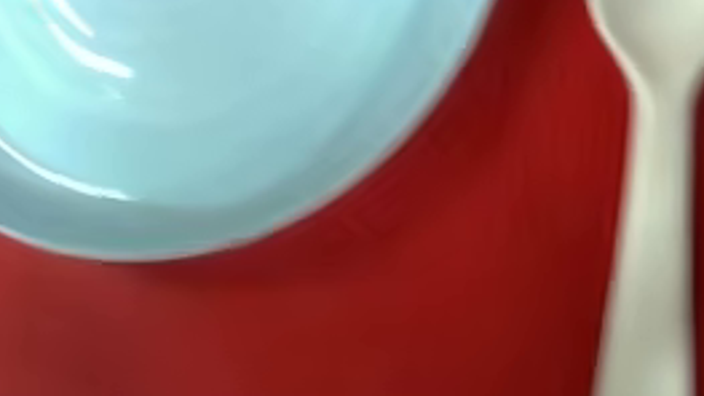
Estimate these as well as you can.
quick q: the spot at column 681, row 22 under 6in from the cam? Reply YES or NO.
NO
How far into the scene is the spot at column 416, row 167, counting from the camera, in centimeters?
~21.8cm
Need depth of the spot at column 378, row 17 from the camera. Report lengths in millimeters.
~219mm
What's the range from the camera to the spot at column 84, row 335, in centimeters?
~23.3cm
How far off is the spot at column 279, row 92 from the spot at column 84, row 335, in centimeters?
~8.5cm
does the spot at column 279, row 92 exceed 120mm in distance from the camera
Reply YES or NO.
YES
